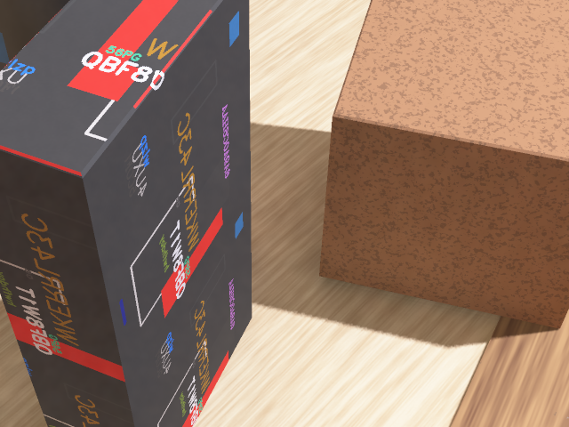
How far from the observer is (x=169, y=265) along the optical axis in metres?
0.265

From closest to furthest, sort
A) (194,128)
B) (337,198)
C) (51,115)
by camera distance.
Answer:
(51,115), (194,128), (337,198)

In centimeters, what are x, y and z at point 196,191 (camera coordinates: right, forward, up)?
(-2.6, 26.7, 0.6)

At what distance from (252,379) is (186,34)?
0.561 ft

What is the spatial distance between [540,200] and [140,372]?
0.154 meters

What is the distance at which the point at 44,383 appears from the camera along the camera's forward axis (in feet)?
0.935

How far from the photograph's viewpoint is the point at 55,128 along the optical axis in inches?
8.11

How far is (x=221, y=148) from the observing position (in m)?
0.277

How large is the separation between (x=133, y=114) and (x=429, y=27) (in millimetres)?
177

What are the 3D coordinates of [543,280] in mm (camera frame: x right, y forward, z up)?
(102, 356, -26)

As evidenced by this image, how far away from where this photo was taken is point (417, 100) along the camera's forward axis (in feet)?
1.069

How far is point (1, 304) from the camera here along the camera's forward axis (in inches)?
14.98

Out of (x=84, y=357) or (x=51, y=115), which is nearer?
(x=51, y=115)

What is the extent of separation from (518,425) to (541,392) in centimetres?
1.8

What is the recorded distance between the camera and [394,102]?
325 millimetres

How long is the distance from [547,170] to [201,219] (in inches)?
4.82

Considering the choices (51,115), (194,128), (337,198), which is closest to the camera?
(51,115)

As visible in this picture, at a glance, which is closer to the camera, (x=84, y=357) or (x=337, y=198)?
(x=84, y=357)

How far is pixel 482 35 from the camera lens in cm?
35.2

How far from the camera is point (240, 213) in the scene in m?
0.316

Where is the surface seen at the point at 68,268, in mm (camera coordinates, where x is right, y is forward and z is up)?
(-54, 227, -14)

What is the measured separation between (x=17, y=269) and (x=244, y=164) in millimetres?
92
